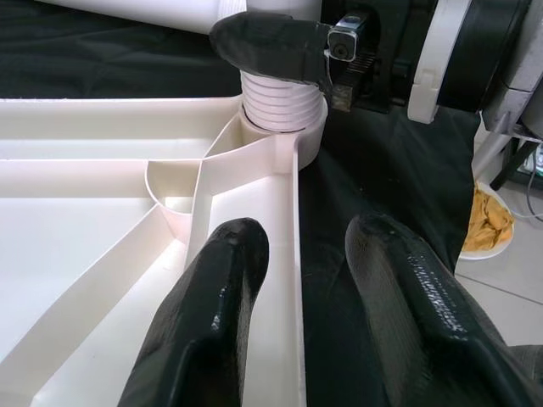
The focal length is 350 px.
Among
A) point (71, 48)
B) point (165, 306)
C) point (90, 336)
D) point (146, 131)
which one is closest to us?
point (165, 306)

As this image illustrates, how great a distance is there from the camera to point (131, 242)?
6.06 inches

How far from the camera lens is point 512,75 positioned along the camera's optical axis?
0.111m

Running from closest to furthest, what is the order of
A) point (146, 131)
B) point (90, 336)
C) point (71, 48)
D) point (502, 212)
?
point (90, 336) → point (146, 131) → point (71, 48) → point (502, 212)

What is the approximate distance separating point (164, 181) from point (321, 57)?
102 millimetres

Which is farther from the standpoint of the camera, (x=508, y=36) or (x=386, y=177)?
(x=386, y=177)

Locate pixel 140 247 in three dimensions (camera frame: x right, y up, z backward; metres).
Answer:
(-0.063, -0.020, -0.159)

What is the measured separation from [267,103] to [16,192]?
0.148 m

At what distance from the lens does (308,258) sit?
17.8 centimetres

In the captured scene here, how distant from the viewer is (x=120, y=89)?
252 mm

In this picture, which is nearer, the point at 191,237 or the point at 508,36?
the point at 508,36

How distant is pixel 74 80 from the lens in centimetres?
26.0

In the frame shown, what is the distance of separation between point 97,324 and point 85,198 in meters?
0.075

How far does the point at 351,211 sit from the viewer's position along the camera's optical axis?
19.9 cm

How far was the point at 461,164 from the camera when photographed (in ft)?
0.716

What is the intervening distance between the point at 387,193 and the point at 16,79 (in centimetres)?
28.7

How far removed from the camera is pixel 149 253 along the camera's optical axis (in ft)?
0.540

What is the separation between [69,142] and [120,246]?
0.344 feet

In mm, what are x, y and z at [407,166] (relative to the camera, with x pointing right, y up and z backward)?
(83, 23, -217)

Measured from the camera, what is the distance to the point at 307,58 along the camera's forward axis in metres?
0.127

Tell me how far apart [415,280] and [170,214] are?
0.403ft

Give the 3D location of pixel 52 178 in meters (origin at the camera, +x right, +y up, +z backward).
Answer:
(-0.120, 0.013, -0.182)

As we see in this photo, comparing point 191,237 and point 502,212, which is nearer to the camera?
point 191,237
